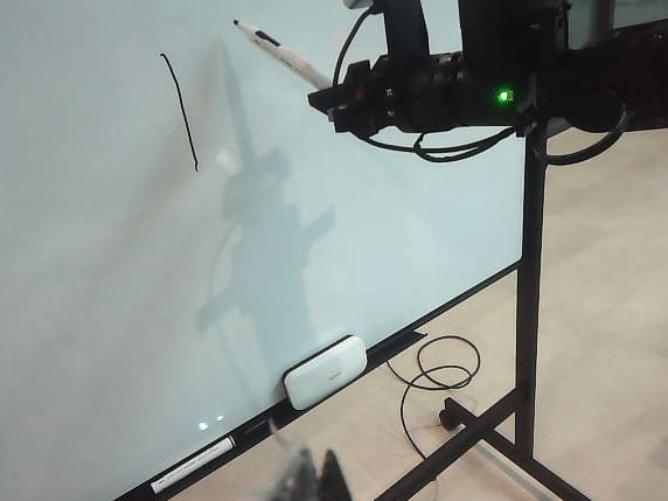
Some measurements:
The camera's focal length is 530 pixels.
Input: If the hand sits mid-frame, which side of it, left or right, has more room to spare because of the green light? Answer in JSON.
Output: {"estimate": "left"}
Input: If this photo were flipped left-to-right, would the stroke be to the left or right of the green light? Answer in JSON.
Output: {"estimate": "right"}
